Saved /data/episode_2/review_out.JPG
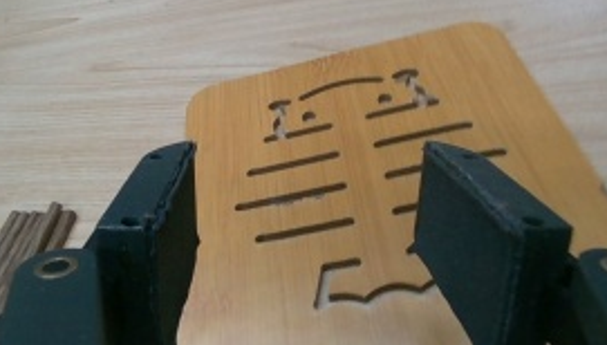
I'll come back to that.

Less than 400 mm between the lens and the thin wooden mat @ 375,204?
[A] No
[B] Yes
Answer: B
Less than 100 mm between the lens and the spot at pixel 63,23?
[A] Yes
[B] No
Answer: B
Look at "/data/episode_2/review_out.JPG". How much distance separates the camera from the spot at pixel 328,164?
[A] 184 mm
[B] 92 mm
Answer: A
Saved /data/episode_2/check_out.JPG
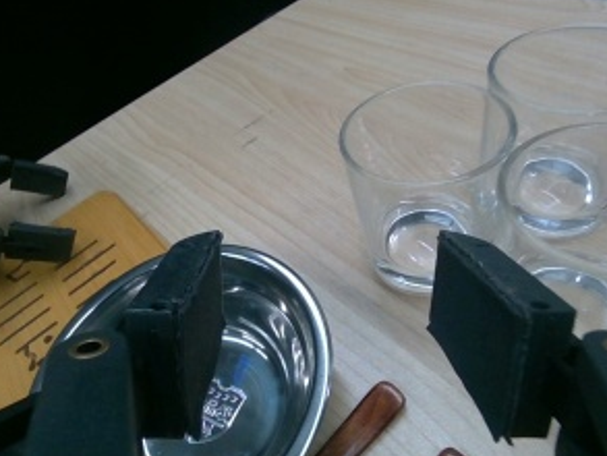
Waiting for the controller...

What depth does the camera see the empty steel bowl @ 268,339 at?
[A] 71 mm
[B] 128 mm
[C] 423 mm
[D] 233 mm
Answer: D
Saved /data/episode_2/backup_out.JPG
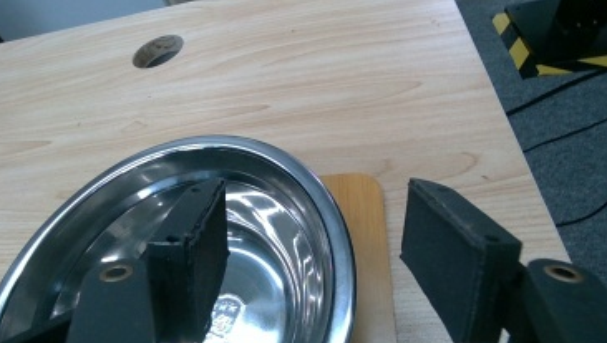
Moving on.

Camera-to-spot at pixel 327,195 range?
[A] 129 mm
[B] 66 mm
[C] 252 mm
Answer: A
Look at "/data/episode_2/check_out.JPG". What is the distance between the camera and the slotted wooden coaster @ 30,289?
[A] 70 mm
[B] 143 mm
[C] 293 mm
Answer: C
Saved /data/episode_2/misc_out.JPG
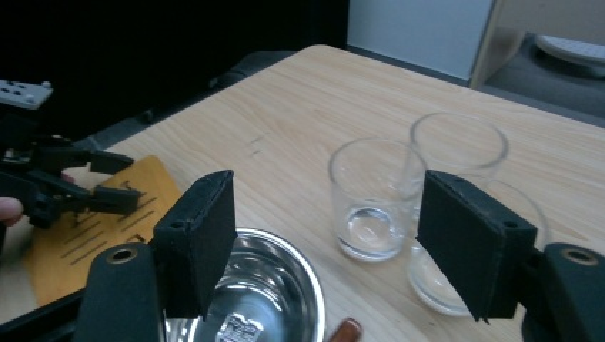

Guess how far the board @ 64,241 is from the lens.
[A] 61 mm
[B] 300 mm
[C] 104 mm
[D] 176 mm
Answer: B
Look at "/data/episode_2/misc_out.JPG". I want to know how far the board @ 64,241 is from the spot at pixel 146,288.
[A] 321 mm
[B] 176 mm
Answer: A
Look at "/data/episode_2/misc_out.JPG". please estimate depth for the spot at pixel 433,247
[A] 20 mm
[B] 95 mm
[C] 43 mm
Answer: B
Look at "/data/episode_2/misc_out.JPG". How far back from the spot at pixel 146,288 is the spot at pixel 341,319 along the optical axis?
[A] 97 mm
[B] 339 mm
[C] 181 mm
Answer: C
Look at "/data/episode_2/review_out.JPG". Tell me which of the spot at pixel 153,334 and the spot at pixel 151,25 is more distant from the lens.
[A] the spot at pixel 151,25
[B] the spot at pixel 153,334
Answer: A
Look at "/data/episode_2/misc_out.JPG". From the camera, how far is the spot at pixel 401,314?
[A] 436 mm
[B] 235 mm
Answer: B
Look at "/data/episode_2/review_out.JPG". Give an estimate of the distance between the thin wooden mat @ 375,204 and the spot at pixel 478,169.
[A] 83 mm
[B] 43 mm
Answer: A
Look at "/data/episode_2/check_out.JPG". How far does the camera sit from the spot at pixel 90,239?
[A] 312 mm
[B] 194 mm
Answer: A
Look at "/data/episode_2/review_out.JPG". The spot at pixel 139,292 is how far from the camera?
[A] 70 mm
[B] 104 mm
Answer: A
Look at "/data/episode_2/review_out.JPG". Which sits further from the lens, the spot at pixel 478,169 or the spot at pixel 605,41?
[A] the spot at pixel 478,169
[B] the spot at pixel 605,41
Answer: B
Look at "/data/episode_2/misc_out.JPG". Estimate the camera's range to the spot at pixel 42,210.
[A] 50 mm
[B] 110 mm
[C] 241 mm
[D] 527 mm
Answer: C
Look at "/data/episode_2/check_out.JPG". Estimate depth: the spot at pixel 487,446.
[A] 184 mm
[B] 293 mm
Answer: A
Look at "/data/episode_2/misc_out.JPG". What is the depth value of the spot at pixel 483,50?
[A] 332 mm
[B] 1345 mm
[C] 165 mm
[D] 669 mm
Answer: B
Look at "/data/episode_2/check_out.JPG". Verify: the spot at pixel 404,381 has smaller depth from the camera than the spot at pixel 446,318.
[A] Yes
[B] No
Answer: B
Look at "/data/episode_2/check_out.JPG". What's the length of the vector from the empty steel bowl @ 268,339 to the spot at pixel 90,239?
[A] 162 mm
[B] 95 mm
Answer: A
